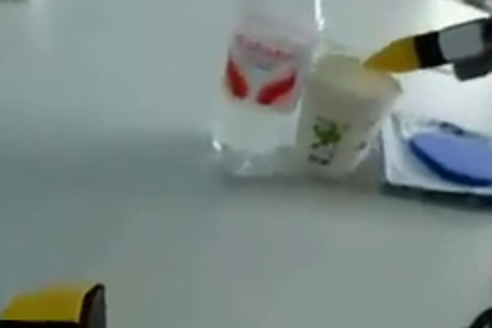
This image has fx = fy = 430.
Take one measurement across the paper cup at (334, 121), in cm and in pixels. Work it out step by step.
Physical span: about 9.3 cm
Edges: (308, 172), (363, 66)
Span in pixels = sqrt((363 - 308)^2 + (172 - 66)^2) = 119 px
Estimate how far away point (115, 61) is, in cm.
39.8
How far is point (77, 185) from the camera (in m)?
0.250
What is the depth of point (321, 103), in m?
0.294
